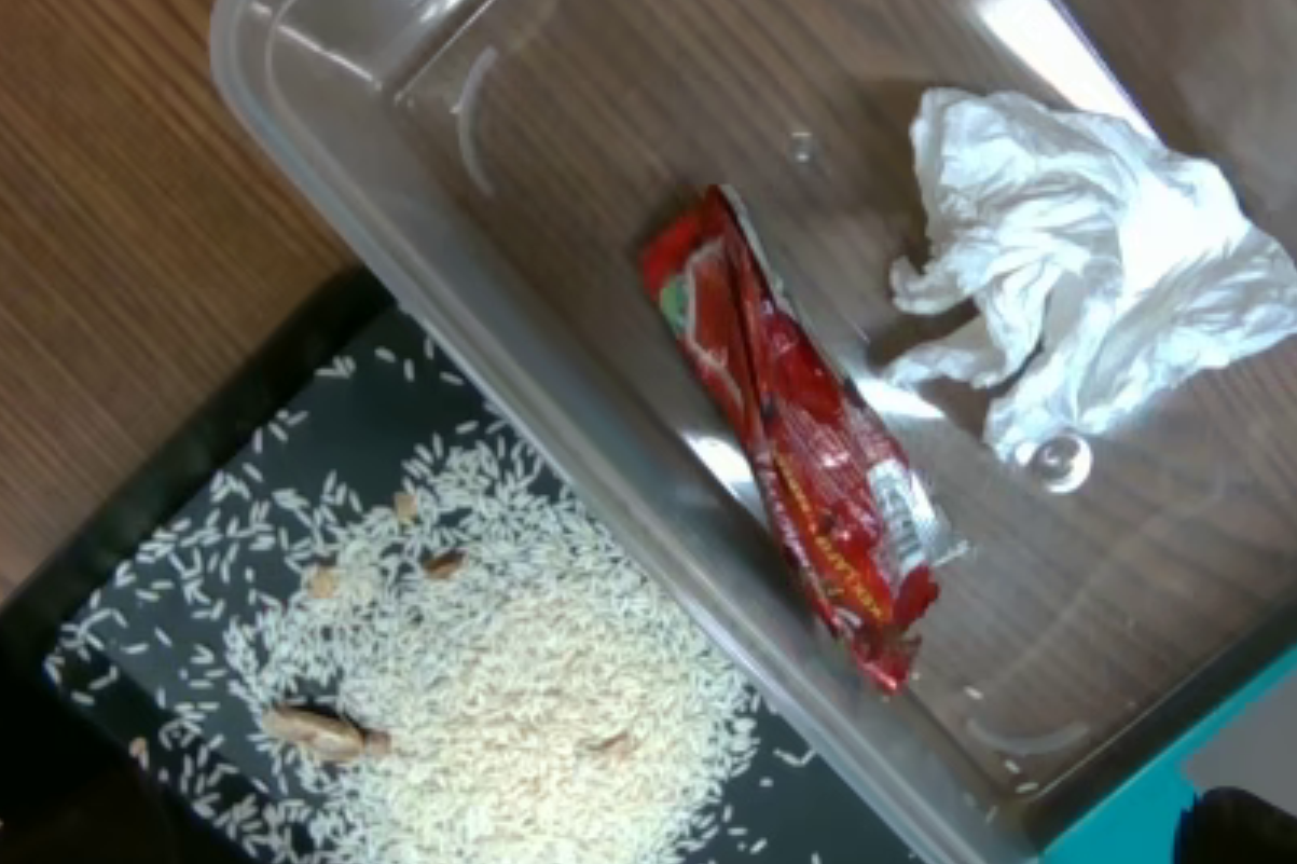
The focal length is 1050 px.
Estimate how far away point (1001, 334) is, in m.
0.25
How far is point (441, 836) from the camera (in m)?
0.32
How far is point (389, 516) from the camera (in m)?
0.30
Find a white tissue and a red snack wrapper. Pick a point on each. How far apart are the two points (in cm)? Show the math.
White tissue: at (1133, 289), depth: about 25.8 cm
Red snack wrapper: at (858, 525), depth: about 28.3 cm
Gap in the image plane: about 8.7 cm
Depth gap = 28.3 - 25.8 = 2.5 cm
Distance = sqrt(gap in the image plane^2 + depth gap^2) = sqrt(8.7^2 + 2.5^2) = 9.1 cm
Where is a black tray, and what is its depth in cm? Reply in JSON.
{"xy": [24, 745], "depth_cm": 29.5}
